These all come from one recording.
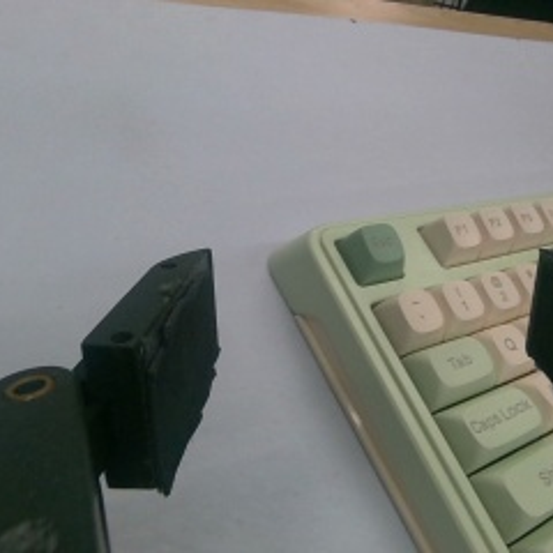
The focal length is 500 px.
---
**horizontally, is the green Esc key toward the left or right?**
right

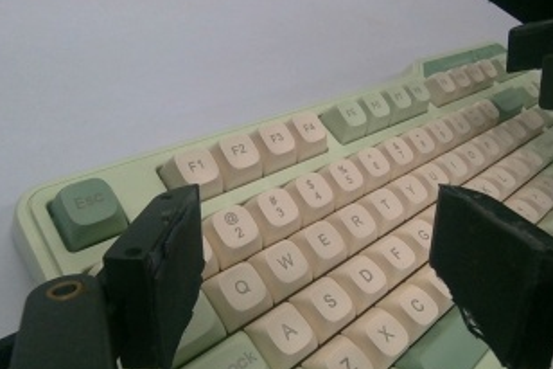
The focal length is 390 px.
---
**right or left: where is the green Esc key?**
left

